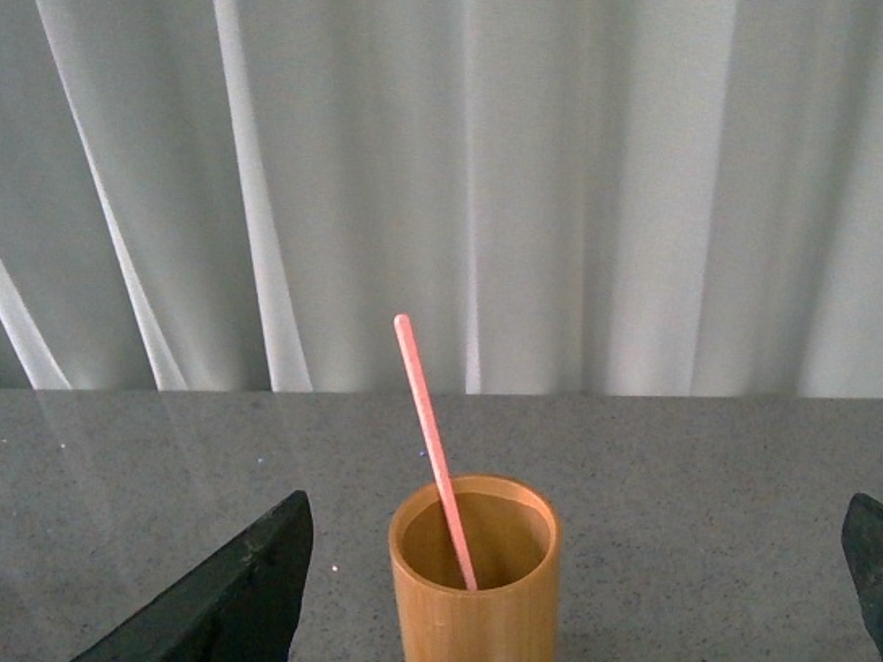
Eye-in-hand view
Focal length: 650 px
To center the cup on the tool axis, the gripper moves 0.025 m left and 0.188 m down.
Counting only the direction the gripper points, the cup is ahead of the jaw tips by 0.113 m.
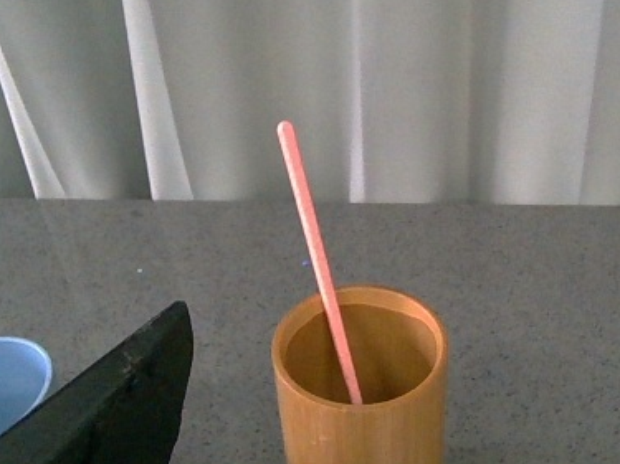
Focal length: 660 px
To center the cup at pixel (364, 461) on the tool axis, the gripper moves 0.022 m left and 0.186 m down.
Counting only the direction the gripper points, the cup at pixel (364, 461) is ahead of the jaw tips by 0.112 m.
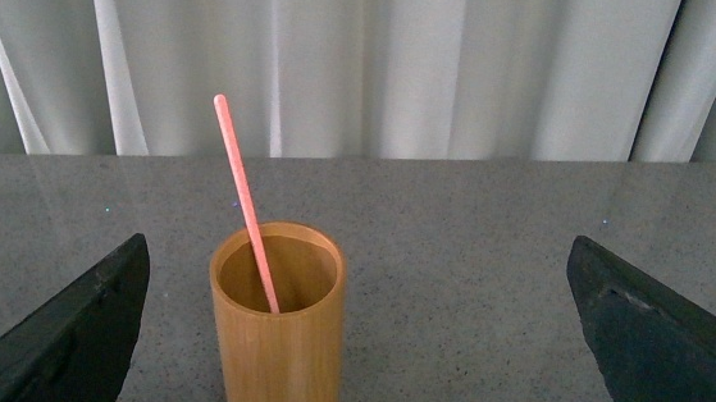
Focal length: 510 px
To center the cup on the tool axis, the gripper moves 0.024 m left and 0.186 m down.
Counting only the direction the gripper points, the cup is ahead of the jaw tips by 0.112 m.
